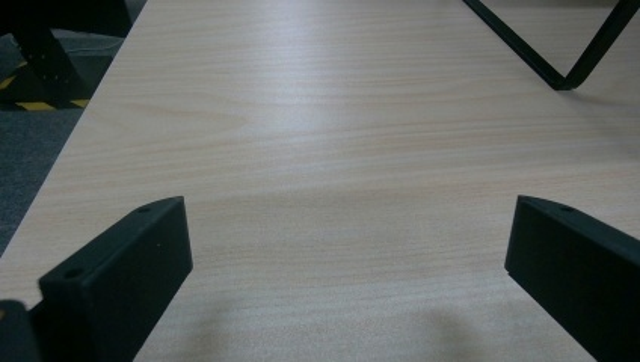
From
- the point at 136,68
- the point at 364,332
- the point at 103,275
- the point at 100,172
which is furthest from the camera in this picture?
the point at 136,68

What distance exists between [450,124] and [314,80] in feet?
0.294

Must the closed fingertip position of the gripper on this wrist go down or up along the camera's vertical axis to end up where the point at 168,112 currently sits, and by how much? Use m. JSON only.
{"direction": "up", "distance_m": 0.047}

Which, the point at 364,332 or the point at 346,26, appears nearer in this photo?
the point at 364,332

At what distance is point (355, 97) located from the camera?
0.673 feet

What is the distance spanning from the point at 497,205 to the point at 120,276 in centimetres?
15.1

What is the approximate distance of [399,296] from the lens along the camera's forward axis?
0.400 feet

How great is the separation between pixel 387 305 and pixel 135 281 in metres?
0.085

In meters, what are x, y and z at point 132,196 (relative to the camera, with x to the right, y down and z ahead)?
(-0.085, 0.007, 0.148)

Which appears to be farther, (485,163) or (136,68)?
(136,68)

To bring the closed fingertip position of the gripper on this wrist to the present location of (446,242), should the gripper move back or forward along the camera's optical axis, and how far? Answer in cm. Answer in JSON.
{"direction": "forward", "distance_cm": 2.5}

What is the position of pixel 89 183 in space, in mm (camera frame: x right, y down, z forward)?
(-107, 1, 152)

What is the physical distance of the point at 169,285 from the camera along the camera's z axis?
83mm

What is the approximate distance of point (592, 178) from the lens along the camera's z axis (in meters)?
0.166

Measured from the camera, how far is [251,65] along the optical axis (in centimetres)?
22.5

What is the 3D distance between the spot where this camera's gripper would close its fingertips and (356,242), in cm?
3.0

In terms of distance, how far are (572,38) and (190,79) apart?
0.305 m

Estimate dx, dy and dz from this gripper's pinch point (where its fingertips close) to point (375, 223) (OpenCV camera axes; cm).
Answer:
(1.5, 1.1, 3.0)

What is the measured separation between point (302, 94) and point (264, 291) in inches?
5.00

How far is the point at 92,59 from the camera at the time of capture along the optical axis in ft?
4.437

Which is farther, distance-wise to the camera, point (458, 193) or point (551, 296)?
point (458, 193)

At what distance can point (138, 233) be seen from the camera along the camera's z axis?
70 millimetres

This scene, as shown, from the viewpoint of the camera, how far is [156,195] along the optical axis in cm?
14.9

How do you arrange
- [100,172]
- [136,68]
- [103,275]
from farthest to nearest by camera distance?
[136,68] → [100,172] → [103,275]

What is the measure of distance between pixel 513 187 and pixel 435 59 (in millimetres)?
123

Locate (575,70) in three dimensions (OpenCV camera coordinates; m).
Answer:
(0.163, -0.071, 0.207)

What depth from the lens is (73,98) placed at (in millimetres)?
1184
